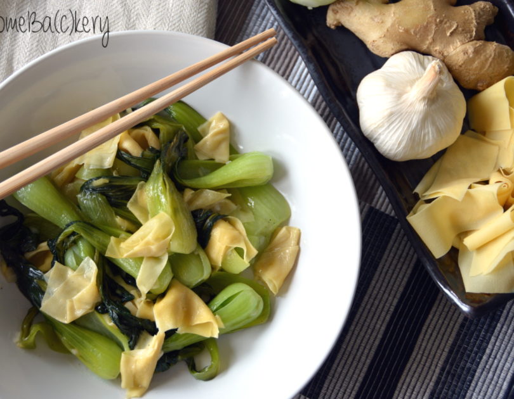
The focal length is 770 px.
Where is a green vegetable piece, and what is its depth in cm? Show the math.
Pixel: (102, 247)
Edges: (64, 229), (168, 282)
Apparent size = sqrt((168 - 64)^2 + (282 - 229)^2) = 117 px
Real size ≈ 6.1 cm
Distance from the camera = focal length * real size / apparent size = 770 * 6.1 / 117 = 40.1 cm
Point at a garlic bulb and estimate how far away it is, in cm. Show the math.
Pixel: (410, 107)
Edges: (398, 52), (421, 158)
Apparent size = sqrt((421 - 398)^2 + (158 - 52)^2) = 108 px
Real size ≈ 5.9 cm
Distance from the camera = focal length * real size / apparent size = 770 * 5.9 / 108 = 42.1 cm
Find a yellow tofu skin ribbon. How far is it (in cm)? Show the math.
Pixel: (70, 291)
Edges: (51, 316), (94, 262)
Apparent size = sqrt((94 - 51)^2 + (316 - 262)^2) = 69 px
Real size ≈ 3.6 cm
Distance from the camera = focal length * real size / apparent size = 770 * 3.6 / 69 = 40.2 cm
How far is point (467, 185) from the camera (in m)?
0.428
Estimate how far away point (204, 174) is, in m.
0.426
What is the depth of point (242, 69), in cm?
41.2
